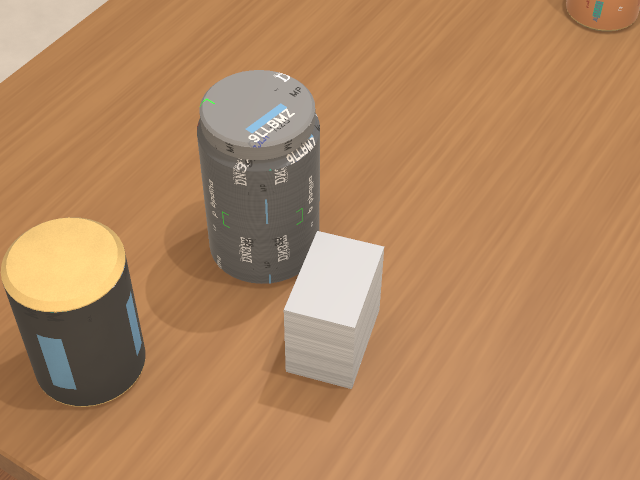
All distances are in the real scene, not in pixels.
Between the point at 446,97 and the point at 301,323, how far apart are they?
314mm

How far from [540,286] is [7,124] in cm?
45.2

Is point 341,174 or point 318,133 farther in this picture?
point 341,174

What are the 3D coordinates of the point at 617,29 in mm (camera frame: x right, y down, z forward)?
(270, -191, 949)

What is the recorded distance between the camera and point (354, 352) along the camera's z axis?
0.669 m

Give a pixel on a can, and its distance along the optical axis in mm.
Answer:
(75,310), 609 mm

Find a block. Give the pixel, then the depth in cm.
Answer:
(333, 309), 65.5 cm

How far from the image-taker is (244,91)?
0.685m

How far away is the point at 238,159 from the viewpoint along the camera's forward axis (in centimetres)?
66.5

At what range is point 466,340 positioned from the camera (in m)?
0.724

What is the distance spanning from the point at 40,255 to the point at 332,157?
0.948 feet

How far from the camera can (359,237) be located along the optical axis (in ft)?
2.580

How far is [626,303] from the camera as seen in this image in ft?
2.447

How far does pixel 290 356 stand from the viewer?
691 millimetres

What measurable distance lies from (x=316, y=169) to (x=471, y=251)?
14.9 centimetres

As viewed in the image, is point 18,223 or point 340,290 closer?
point 340,290

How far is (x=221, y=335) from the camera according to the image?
726mm

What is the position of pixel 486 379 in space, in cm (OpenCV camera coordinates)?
(11.2, 9.4, 70.3)

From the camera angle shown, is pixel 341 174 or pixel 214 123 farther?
pixel 341 174
